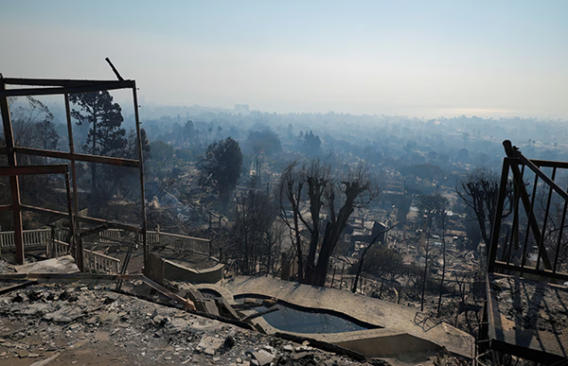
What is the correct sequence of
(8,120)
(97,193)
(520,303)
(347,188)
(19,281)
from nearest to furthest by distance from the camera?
(520,303) → (19,281) → (8,120) → (347,188) → (97,193)

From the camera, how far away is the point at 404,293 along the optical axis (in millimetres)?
19969

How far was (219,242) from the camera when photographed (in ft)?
79.4

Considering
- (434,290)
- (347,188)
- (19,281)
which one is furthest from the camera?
(434,290)

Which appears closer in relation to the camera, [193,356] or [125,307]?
[193,356]

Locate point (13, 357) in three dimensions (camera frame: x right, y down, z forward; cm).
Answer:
(-282, 182, 349)

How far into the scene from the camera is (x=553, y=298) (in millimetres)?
3326

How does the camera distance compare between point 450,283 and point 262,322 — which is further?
point 450,283

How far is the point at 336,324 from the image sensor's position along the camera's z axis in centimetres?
761

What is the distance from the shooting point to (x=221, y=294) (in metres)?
8.52

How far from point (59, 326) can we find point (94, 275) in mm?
1632

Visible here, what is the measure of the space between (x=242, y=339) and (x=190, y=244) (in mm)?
9652

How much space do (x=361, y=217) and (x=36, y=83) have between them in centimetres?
4596

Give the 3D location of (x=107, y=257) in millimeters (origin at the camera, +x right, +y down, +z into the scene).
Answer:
(-4167, 1765, 7891)

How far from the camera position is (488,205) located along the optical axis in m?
12.5

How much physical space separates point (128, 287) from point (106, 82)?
4473mm

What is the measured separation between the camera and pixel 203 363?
11.5ft

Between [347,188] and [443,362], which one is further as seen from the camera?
[347,188]

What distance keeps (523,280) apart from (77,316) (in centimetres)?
535

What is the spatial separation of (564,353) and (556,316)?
541 mm

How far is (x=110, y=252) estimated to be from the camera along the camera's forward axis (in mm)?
13422

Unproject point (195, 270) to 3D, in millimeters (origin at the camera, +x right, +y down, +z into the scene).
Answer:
(-2904, 2857, 10969)

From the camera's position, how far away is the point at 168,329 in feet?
13.5
